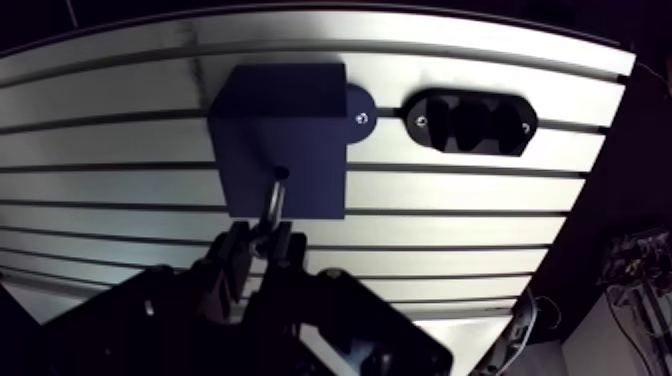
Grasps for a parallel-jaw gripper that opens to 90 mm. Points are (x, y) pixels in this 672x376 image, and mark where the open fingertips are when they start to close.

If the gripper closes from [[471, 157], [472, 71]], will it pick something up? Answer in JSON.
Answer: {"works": true}

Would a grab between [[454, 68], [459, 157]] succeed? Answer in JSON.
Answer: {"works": true}

